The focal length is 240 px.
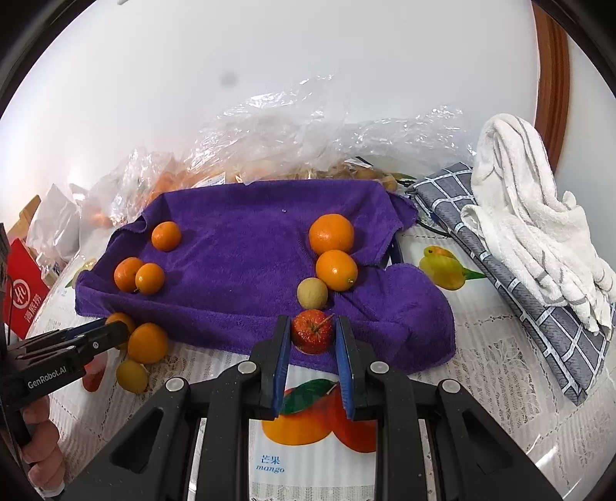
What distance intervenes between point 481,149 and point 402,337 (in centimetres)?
29.5

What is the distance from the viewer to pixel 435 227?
0.864 ft

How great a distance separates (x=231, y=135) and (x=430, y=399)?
1.294 feet

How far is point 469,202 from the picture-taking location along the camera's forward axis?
239 mm

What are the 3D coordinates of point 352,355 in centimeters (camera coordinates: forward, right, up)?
(8.4, 1.5, -3.5)

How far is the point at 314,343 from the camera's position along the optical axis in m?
0.107

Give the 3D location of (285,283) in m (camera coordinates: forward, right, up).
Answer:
(0.204, -0.024, -0.019)

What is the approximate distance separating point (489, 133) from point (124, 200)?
1.857 feet

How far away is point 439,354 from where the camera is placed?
0.452ft

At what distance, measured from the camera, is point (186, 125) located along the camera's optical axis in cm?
33.7

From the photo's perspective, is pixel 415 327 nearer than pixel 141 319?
Yes

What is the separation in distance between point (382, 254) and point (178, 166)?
36.4 centimetres

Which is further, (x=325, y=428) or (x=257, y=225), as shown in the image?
(x=257, y=225)

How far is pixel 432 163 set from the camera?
11.27 inches

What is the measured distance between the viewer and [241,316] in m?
0.143

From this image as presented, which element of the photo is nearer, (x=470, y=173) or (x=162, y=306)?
(x=162, y=306)

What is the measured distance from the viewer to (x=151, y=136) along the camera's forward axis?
1.128ft

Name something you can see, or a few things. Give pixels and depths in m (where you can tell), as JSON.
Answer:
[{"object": "yellow fruit", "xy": [131, 376], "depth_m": 0.123}, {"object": "yellowish fruit", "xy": [312, 292], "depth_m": 0.172}, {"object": "white towel", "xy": [531, 216]}, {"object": "red packet", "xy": [23, 296]}, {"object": "grey checked cloth", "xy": [539, 308]}, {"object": "small red apple", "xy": [312, 331], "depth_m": 0.109}]
